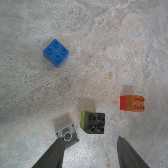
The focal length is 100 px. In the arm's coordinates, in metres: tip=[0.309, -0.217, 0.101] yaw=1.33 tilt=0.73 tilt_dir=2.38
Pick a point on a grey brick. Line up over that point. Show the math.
Grey brick: at (67, 134)
Where the gripper would land: (74, 126)
Error right in the image ≈ -0.011 m
Error up in the image ≈ -0.011 m
Image right, in the arm's axes = (cos(yaw), sin(yaw)) = (cos(1.33), sin(1.33)) = (0.238, 0.971)
Image up, in the arm's axes = (-sin(yaw), cos(yaw)) = (-0.971, 0.238)
Move = error right * image right + error up * image up = -0.011 * (0.238, 0.971) + (-0.011) * (-0.971, 0.238) = (0.008, -0.013) m
New position = tip + move = (0.309, -0.217) + (0.008, -0.013) = (0.317, -0.230) m
Length of the move = sqrt(0.008^2 + (-0.013)^2) = 0.015 m
Lined up before the move (within 0.02 m)? 0.015 < 0.02, so yes
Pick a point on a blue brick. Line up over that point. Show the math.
Blue brick: at (56, 53)
Where the gripper would land: (74, 126)
Error right in the image ≈ -0.035 m
Error up in the image ≈ 0.113 m
Image right, in the arm's axes = (cos(yaw), sin(yaw)) = (cos(1.33), sin(1.33)) = (0.238, 0.971)
Image up, in the arm's axes = (-sin(yaw), cos(yaw)) = (-0.971, 0.238)
Move = error right * image right + error up * image up = -0.035 * (0.238, 0.971) + 0.113 * (-0.971, 0.238) = (-0.118, -0.007) m
New position = tip + move = (0.309, -0.217) + (-0.118, -0.007) = (0.191, -0.224) m
Length of the move = sqrt((-0.118)^2 + (-0.007)^2) = 0.118 m
Lined up before the move (within 0.02 m)? 0.118 >= 0.02, so no
